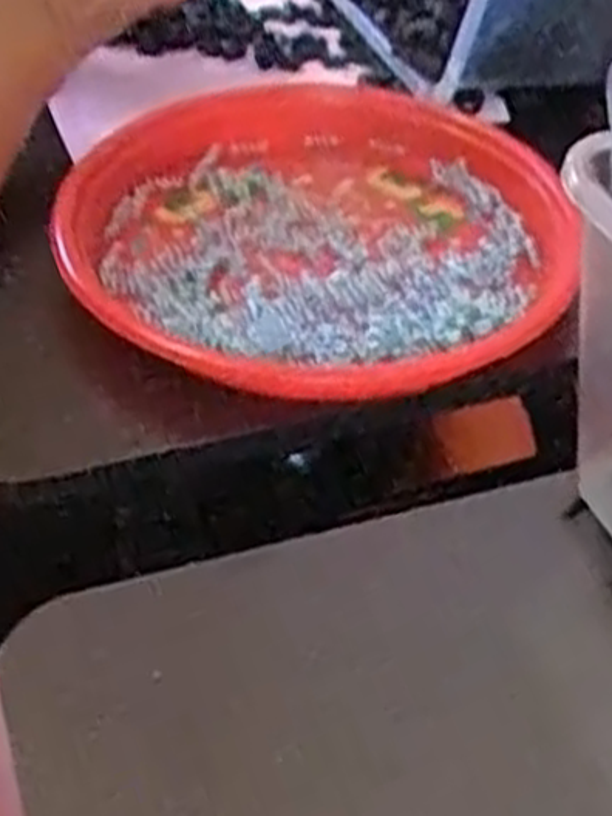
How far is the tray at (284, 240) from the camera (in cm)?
59.0
